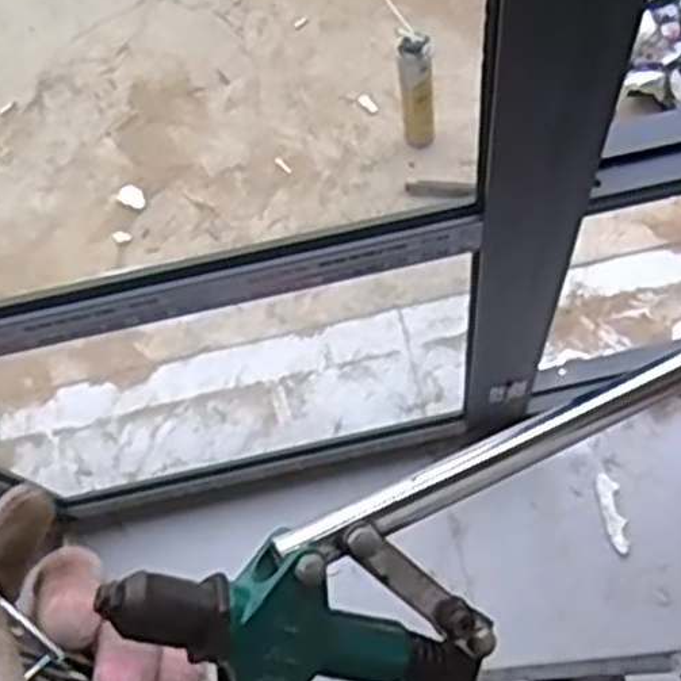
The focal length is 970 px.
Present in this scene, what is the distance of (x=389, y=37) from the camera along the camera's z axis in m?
2.099

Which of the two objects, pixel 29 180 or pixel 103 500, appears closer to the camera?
pixel 103 500

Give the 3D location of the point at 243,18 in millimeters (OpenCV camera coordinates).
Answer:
(-219, -722, 2155)

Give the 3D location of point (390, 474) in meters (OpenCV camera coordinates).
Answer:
(0.092, 0.244, 1.796)

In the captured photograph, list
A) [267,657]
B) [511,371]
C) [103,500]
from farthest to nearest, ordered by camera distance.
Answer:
[103,500] > [511,371] > [267,657]

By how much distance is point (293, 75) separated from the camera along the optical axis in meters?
2.075

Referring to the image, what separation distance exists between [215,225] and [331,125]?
328 millimetres

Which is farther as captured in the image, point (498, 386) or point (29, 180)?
point (29, 180)

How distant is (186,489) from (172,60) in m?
0.956

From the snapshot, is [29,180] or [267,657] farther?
[29,180]

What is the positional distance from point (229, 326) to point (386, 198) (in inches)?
16.26

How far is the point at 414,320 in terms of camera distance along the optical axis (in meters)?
1.872

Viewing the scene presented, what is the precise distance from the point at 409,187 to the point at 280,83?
0.388m

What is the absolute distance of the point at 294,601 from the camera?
323 mm

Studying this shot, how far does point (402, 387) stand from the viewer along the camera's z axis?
183.2 cm

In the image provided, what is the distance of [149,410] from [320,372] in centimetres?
32.5

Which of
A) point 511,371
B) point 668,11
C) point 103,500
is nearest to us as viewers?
point 511,371

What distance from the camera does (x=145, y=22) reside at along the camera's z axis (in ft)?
7.146

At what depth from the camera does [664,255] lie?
1.875m

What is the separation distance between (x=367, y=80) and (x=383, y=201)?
11.94 inches

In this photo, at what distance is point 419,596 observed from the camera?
344 mm

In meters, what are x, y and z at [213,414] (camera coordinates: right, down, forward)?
(-0.237, 0.138, 1.851)

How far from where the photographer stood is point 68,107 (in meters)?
2.116
